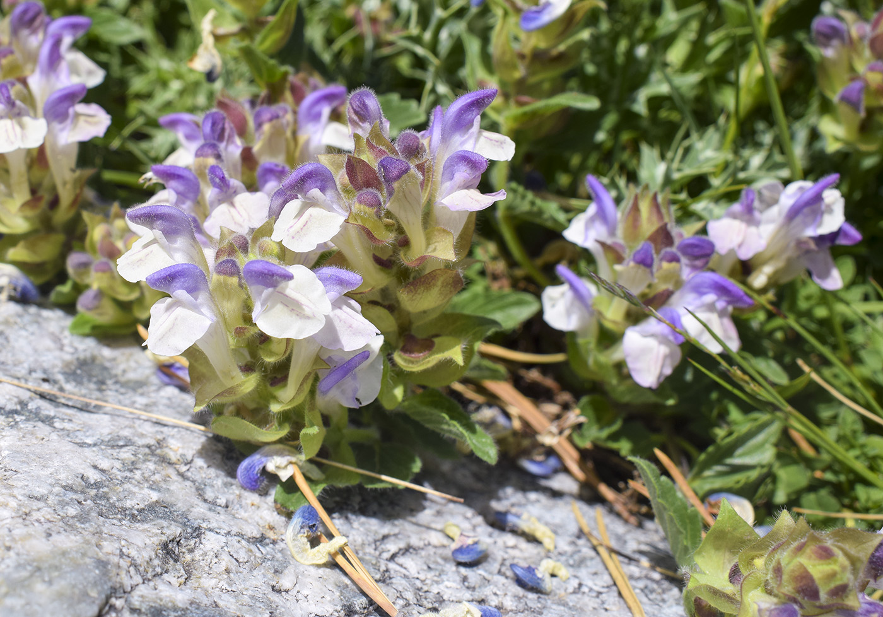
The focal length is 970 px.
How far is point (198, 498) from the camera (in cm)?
21.2
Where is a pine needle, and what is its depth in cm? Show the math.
Pixel: (559, 445)
Edge pixels: (488, 380), (637, 522)
Span in the image = sqrt((637 - 488)^2 + (522 - 380)^2) = 206 px
Physical span ≈ 5.9 cm
Distance = focal length * physical span / span in the image = 970 * 5.9 / 206 = 27.8 cm
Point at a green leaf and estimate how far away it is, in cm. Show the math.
Pixel: (672, 513)
Edge pixels: (642, 458), (693, 563)
Span in the image = sqrt((693 - 642)^2 + (563 - 458)^2) = 117 px
Physical span ≈ 2.7 cm
Distance = focal length * physical span / span in the image = 970 * 2.7 / 117 = 22.4 cm
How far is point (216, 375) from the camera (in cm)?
21.2
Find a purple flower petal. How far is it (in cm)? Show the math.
Pixel: (716, 289)
Edge pixels: (687, 281), (752, 300)
Span in the image = sqrt((752 - 687)^2 + (300 - 281)^2) = 68 px
Physical span ≈ 1.7 cm
Distance = focal length * physical span / span in the image = 970 * 1.7 / 68 = 24.2 cm
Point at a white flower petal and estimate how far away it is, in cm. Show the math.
Pixel: (292, 306)
Edge pixels: (258, 327), (324, 287)
Span in the image = sqrt((324 - 258)^2 + (327 - 287)^2) = 77 px
Physical span ≈ 1.5 cm
Distance = focal length * physical span / span in the image = 970 * 1.5 / 77 = 18.9 cm
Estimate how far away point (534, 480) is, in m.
0.27
